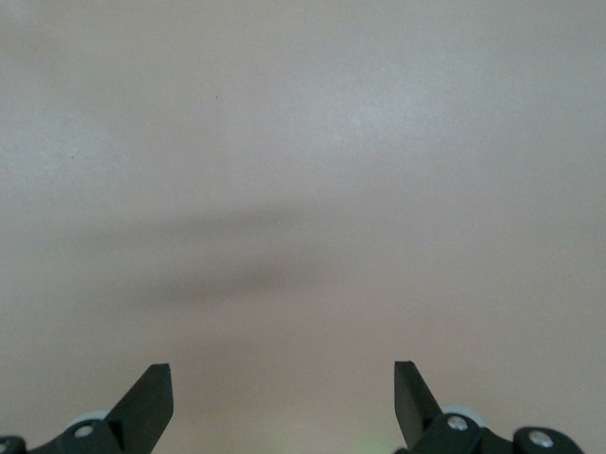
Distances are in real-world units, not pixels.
The spot at pixel (44, 148) and the spot at pixel (121, 22) sit about 0.229 m from each other.
The camera depth at the spot at pixel (44, 148) is 0.596 m.
Seen from the camera, the spot at pixel (212, 215) lies at a depth of 0.611 m.
From the viewpoint of this photo, the spot at pixel (100, 195) is 0.608 m away.
Of the spot at pixel (390, 369) and the spot at pixel (491, 83), nearest the camera position is the spot at pixel (491, 83).
